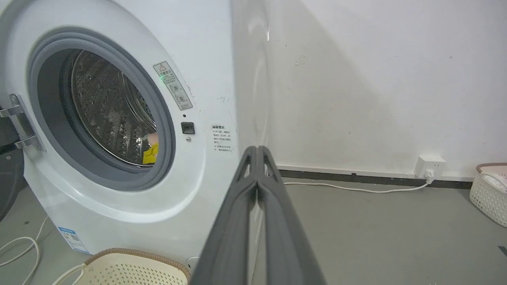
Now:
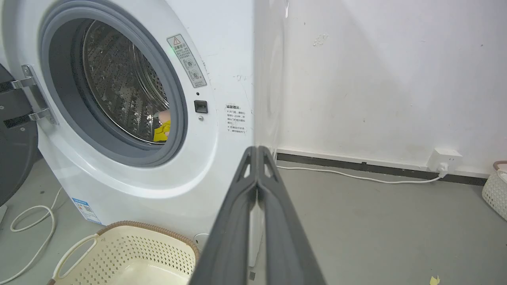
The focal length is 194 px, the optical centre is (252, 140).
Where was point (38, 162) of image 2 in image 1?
[23, 191]
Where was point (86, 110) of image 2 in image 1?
[74, 135]
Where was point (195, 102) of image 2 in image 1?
[182, 123]
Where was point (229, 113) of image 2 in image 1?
[215, 132]
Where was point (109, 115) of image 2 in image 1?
[97, 140]
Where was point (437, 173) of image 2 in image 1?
[425, 180]
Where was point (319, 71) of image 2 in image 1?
[303, 88]
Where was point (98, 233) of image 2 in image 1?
[85, 263]
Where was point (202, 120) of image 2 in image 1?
[190, 140]
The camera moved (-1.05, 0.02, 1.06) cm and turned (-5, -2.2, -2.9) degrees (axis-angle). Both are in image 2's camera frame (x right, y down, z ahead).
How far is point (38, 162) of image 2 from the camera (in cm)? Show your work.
Match in image 1: (23, 191)
Lens distortion: too large to triangulate
Depth ≈ 101.0 cm
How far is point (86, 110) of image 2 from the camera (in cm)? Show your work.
Match in image 1: (74, 135)
Lens distortion: small
Without the rotation = (74, 135) rotated by (5, 2.2, 2.9) degrees = (87, 110)
Parallax in x = 87 − 86 = 1 px, too small to triangulate
Depth ≈ 48.1 cm
